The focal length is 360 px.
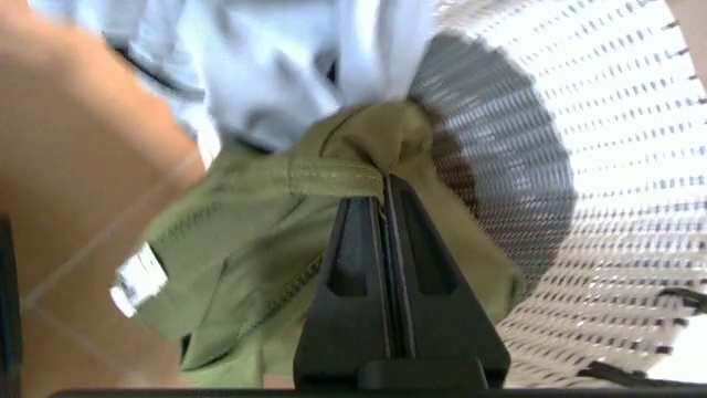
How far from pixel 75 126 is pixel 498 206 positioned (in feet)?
2.155

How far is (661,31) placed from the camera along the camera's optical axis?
35.4 centimetres

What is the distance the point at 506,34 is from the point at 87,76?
0.569 metres

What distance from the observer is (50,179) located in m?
0.486

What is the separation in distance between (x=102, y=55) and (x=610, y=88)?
69.0cm

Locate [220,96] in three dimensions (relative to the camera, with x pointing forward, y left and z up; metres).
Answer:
(0.145, 0.052, 0.041)

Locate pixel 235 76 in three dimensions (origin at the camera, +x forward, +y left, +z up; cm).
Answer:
(14.2, 4.5, 4.8)

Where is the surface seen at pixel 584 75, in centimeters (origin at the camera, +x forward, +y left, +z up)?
(43.0, -28.5, 14.7)

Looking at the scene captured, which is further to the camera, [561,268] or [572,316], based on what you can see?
[561,268]

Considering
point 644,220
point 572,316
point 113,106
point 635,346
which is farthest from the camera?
point 113,106

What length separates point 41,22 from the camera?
50.1 centimetres

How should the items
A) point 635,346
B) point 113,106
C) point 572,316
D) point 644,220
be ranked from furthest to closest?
point 113,106
point 644,220
point 572,316
point 635,346

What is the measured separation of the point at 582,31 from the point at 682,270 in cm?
26.2

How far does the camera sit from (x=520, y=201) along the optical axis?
578 mm

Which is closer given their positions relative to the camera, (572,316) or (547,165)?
(572,316)

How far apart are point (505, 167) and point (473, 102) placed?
12.6 centimetres

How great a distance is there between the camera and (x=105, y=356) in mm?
496

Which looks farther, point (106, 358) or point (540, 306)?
point (106, 358)

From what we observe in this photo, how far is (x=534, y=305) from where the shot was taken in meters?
0.399

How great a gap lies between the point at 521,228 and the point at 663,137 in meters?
0.205

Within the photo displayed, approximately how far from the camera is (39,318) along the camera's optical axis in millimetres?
467

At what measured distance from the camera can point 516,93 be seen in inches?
19.76

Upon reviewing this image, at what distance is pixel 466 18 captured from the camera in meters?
0.376
